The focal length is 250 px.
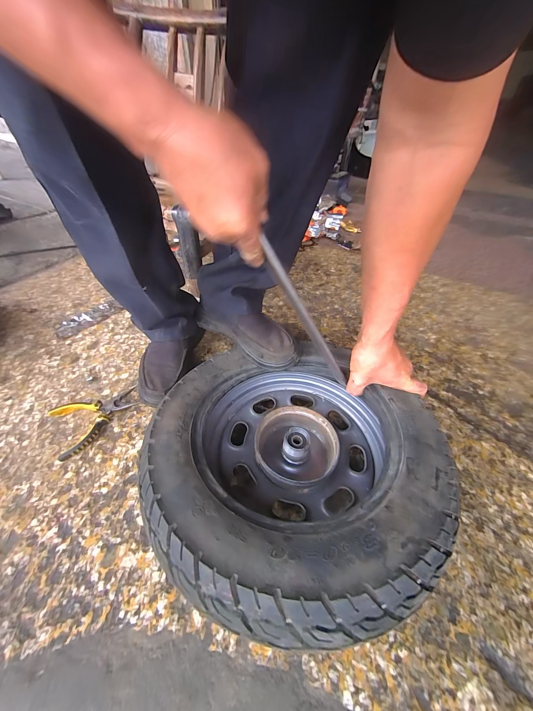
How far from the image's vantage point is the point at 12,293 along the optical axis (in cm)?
72.9

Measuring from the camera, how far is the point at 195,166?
18.8 centimetres

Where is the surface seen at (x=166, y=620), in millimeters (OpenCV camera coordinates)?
(-118, 312, 299)

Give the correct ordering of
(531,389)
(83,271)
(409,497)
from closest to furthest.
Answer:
1. (409,497)
2. (531,389)
3. (83,271)

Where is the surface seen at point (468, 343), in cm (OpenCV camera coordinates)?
(49.9, -2.9, 62.6)

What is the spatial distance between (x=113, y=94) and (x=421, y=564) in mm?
420

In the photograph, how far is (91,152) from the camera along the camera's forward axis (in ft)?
0.881

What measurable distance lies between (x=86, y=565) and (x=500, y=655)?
0.504 meters

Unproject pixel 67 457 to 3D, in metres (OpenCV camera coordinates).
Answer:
(-0.326, 0.167, 0.416)

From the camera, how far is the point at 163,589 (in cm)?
31.6

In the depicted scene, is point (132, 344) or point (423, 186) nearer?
point (423, 186)

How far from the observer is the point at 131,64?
157 millimetres

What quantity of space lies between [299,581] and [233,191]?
32.0 centimetres

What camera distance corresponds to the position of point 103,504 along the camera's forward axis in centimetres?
37.8

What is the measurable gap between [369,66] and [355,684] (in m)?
0.615

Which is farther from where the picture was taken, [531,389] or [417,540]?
[531,389]

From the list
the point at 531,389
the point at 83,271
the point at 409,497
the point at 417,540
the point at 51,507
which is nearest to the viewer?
the point at 417,540

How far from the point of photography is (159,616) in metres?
0.301

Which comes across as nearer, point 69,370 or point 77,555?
point 77,555

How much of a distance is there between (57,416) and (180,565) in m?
0.404

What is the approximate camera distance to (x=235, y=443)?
0.380 meters

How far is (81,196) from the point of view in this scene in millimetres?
287

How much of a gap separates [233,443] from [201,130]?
0.353 meters
